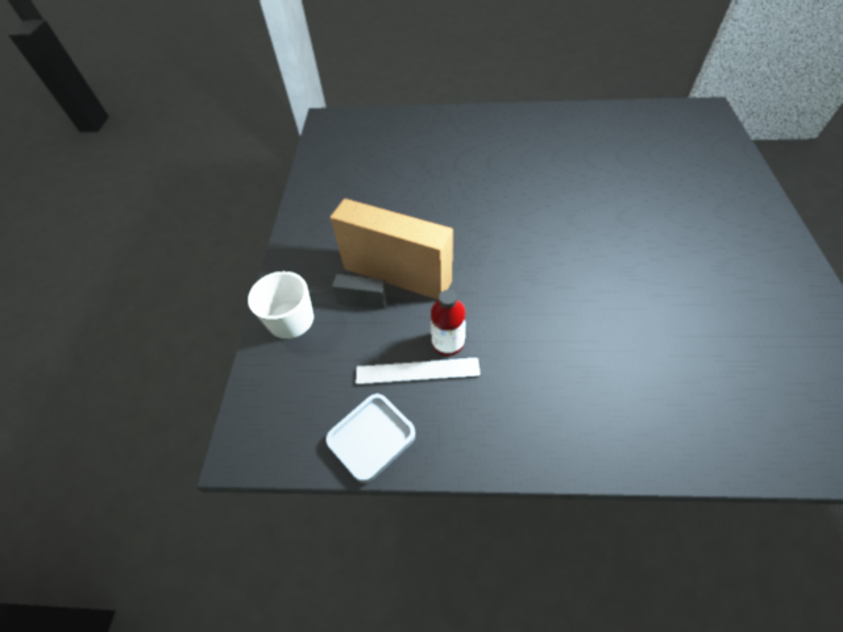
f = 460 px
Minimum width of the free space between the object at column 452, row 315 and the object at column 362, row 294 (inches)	5
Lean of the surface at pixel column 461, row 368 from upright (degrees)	89
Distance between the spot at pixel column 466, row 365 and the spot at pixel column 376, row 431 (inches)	8
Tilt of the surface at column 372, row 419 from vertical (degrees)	90
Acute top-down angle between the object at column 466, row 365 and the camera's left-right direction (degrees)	3
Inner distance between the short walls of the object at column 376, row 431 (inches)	4
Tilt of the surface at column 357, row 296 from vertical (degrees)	0
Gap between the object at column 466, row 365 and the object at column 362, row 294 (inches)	5
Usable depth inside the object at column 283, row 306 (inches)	3
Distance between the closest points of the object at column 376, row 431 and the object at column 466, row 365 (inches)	1
